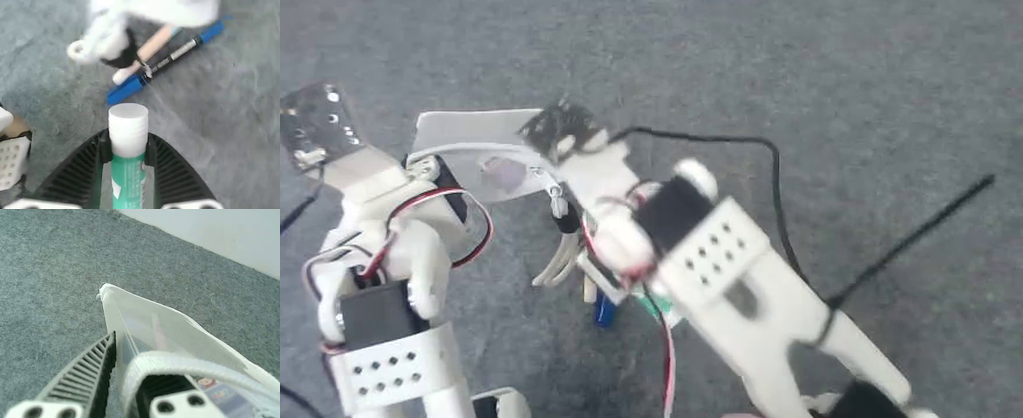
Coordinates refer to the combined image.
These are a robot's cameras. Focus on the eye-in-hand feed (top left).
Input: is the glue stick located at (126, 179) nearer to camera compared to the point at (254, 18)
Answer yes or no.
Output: yes
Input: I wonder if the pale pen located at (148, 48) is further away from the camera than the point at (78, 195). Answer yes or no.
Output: yes
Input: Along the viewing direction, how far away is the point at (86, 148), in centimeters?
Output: 11.1 centimeters
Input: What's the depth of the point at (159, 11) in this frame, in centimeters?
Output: 22.1 centimeters
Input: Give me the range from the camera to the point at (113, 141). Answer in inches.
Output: 4.7 inches
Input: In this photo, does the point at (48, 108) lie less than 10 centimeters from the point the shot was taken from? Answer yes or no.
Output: no
